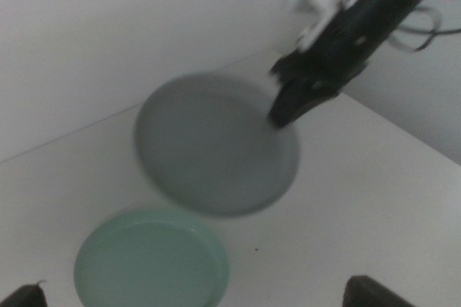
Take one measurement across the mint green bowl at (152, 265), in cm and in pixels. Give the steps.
Real span ≈ 18.5 cm
Opposite edges: (75, 274), (228, 274)
Apparent span = 228 − 75 = 153 px
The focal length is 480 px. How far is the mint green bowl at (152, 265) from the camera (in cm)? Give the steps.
Distance = focal length × real span / apparent span = 480 × 18.5 / 153 = 58.0 cm
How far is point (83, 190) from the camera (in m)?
0.69
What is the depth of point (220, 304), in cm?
56.7
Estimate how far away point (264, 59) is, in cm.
91.3
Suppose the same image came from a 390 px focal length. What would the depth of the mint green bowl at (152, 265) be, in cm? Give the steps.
Distance = focal length × real span / apparent span = 390 × 18.5 / 153 = 47.2 cm
